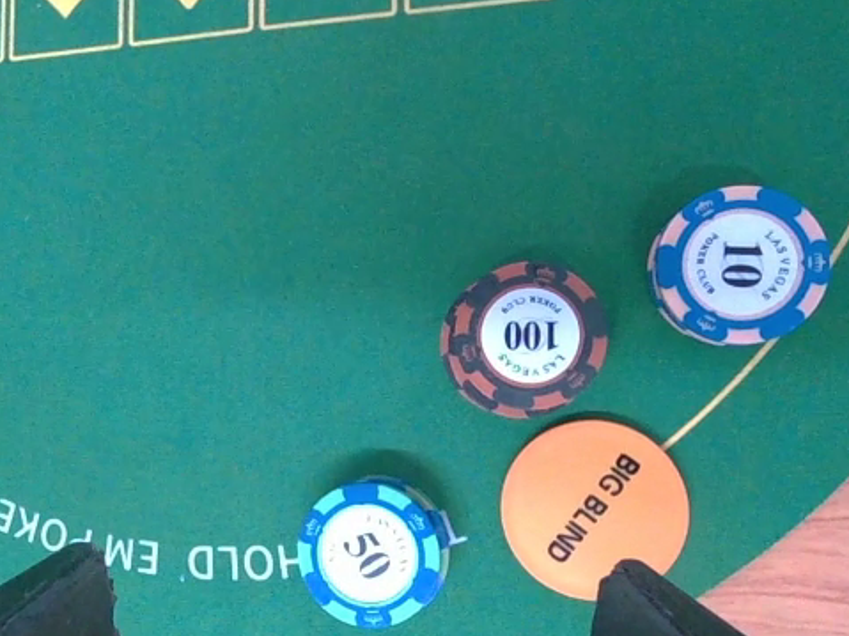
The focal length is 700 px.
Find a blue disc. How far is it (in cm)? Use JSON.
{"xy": [369, 551], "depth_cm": 19.1}
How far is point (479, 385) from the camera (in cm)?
19.0
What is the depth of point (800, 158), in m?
0.182
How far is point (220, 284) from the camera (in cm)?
21.7
